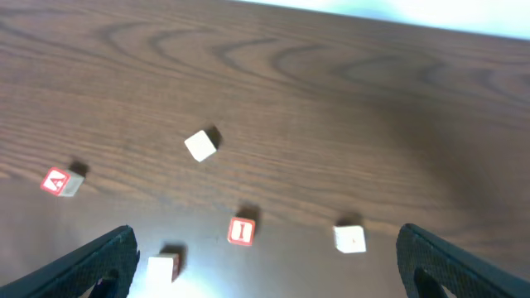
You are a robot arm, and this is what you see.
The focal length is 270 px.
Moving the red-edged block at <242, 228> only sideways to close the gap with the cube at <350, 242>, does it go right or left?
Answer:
right
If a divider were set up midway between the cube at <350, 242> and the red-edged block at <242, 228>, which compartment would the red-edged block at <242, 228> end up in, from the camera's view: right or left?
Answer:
left
